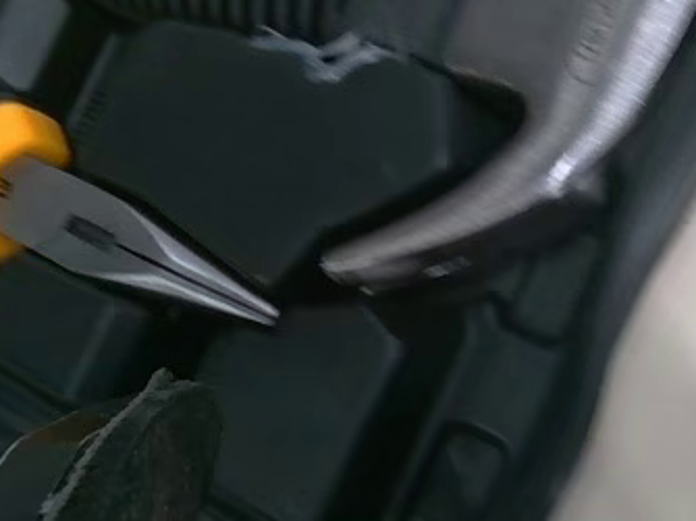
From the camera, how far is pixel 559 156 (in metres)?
0.134

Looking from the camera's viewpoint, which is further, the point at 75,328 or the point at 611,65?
the point at 75,328

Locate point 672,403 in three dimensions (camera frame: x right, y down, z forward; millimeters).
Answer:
(57, 25, 138)

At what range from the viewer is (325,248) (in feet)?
0.480

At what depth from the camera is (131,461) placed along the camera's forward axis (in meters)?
0.076

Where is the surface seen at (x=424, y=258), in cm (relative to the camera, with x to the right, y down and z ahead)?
(1.3, 0.0, 13.7)

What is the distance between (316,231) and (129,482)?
0.078 metres

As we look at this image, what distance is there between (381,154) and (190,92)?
0.157 feet

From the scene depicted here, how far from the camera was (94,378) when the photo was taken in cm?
16.4

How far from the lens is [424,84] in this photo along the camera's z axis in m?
0.145

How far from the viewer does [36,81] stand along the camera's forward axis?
19.6 cm

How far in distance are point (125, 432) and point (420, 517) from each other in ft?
0.246

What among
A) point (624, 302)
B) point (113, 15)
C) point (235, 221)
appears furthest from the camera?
point (113, 15)

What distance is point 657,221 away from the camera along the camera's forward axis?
0.128 metres

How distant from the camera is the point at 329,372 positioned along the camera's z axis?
14.1 cm

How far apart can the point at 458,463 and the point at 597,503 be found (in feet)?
0.086

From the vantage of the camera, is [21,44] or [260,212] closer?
[260,212]

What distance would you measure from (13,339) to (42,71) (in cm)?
6.3

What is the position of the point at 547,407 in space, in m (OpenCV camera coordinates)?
(0.033, 0.025, 0.134)

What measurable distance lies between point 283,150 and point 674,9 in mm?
73

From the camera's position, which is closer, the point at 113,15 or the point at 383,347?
the point at 383,347

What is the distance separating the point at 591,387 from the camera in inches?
5.11

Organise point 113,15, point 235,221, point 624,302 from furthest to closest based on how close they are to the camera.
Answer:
point 113,15 > point 235,221 > point 624,302
